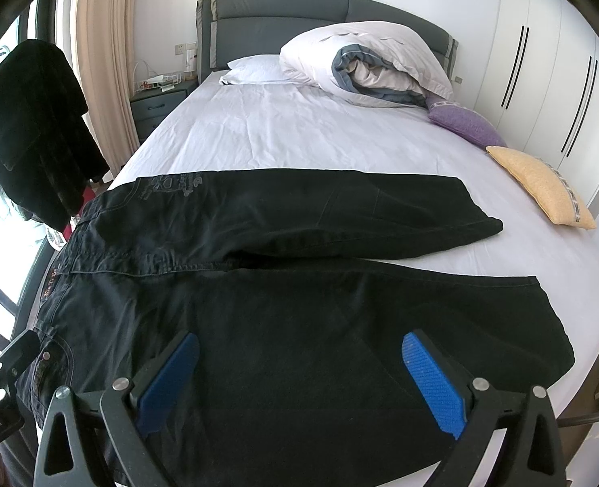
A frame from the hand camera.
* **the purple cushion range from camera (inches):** 32
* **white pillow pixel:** (256, 71)
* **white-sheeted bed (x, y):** (300, 133)
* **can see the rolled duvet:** 1
